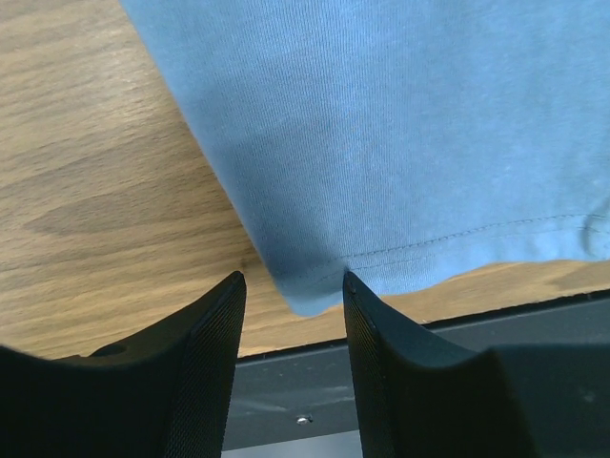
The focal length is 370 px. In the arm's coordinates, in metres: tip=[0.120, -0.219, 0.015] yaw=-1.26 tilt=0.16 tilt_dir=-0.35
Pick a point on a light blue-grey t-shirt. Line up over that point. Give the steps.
Light blue-grey t-shirt: pixel (400, 124)
Where the gripper would land: (291, 276)
Offset right in the picture: about 0.034 m
Offset up in the picture: about 0.065 m
Picture right, in the arm's axes = (cos(yaw), sin(yaw)) = (cos(-1.26), sin(-1.26)) = (0.306, -0.952)
Picture up, in the arm's axes = (-sin(yaw), cos(yaw)) = (0.952, 0.306)
Move = offset right * picture right + offset up * picture up = 0.034 * (0.306, -0.952) + 0.065 * (0.952, 0.306) = (0.072, -0.012) m
Target = tip + move = (0.120, -0.219) + (0.072, -0.012) = (0.192, -0.231) m
Distance to move = sqrt(0.072^2 + (-0.012)^2) = 0.073 m
Lined up to begin with (within 0.02 m)? 0.073 >= 0.02, so no
